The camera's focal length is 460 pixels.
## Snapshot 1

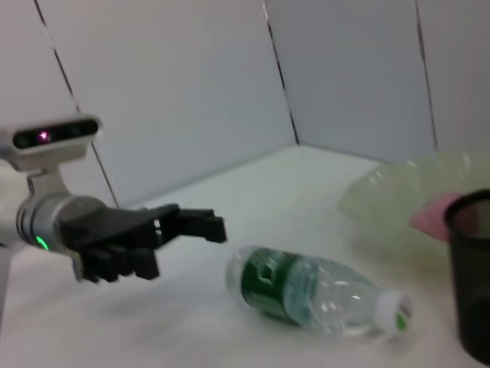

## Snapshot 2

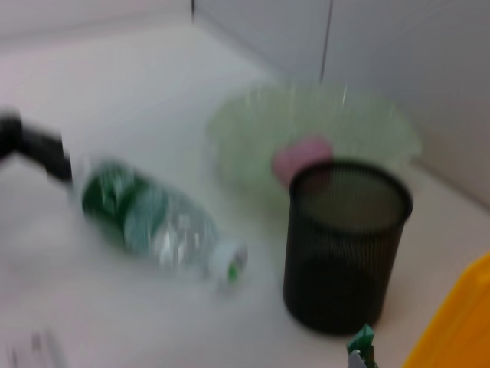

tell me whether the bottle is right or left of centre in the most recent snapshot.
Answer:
Left.
